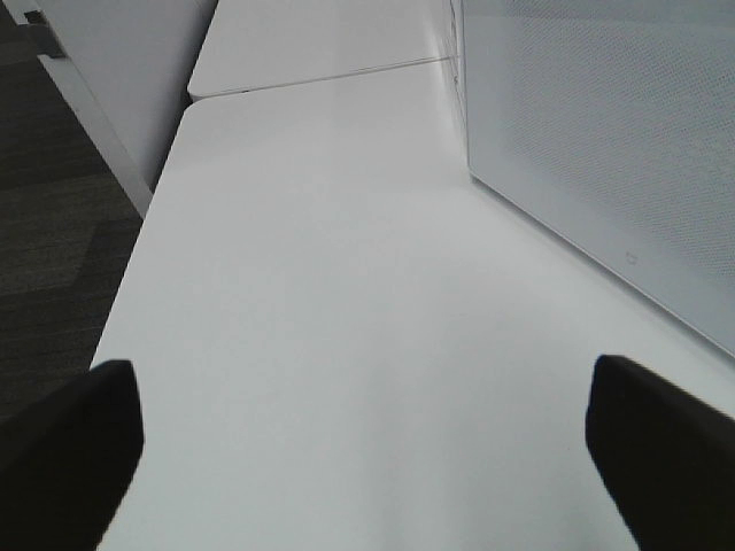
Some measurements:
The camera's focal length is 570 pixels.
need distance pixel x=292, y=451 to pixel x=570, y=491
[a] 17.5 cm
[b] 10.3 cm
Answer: [a] 17.5 cm
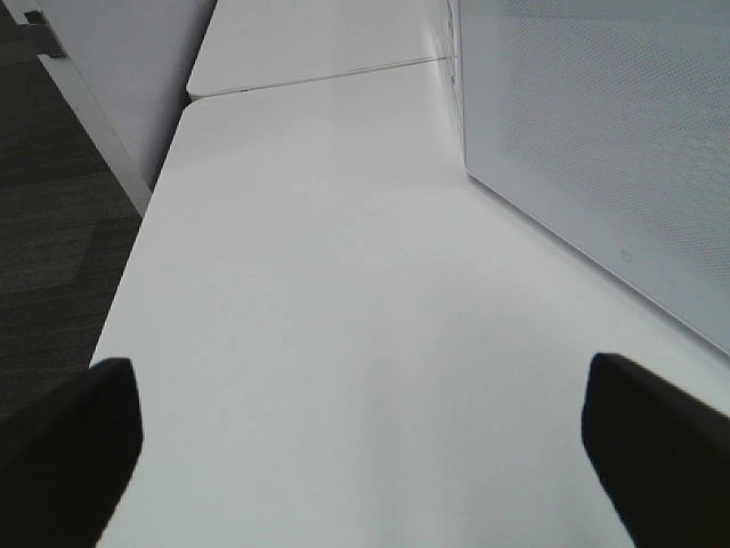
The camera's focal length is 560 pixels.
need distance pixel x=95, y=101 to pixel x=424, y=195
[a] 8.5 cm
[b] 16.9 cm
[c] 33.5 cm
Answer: [c] 33.5 cm
